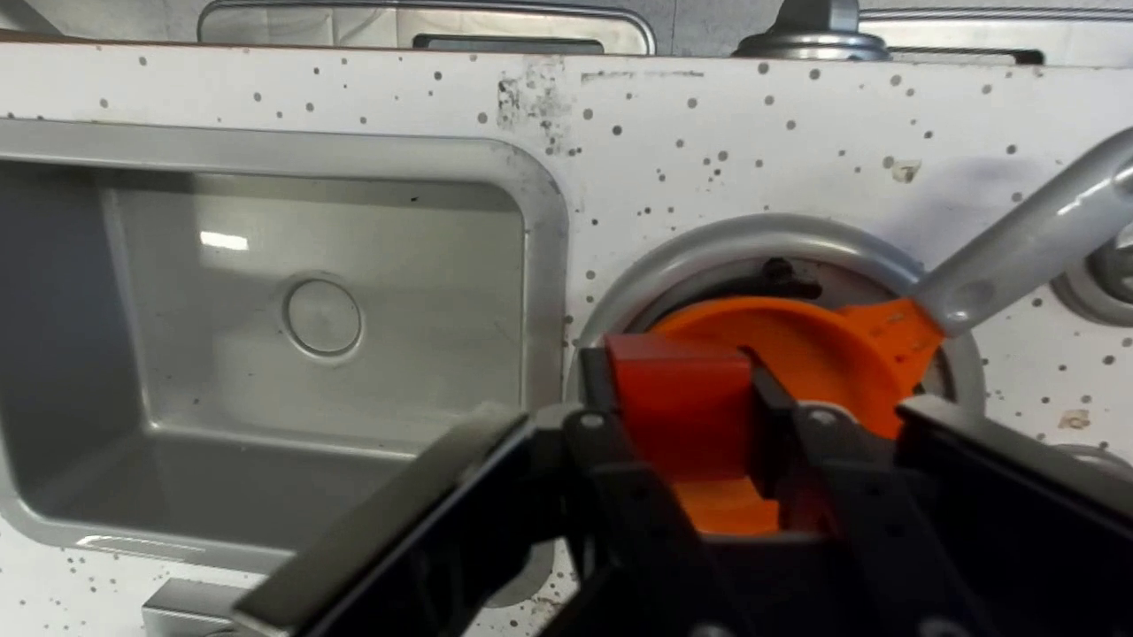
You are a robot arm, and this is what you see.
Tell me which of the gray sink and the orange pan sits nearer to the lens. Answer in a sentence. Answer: The orange pan is nearer the lens.
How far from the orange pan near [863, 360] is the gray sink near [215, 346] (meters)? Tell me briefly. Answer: Just about 0.305 m.
